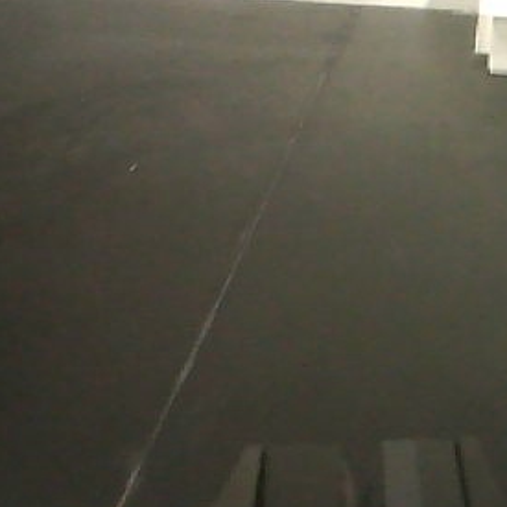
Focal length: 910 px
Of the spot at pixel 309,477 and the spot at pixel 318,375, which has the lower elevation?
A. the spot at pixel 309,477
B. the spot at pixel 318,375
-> B
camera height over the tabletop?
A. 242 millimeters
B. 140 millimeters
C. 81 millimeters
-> A
